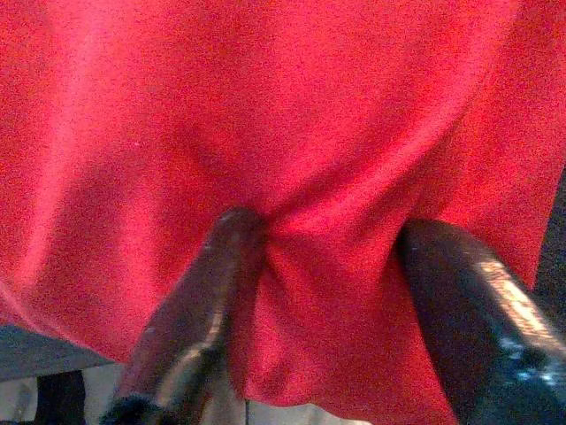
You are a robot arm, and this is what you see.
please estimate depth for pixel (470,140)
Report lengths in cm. About 8.8 centimetres.
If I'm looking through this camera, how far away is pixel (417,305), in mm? About 85 millimetres.
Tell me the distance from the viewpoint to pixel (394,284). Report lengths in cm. About 9.5 centimetres.
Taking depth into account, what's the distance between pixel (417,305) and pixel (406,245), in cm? About 1.4 centimetres.
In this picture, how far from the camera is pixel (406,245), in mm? About 89 millimetres.
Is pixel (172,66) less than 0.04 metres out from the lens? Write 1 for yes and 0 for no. 0
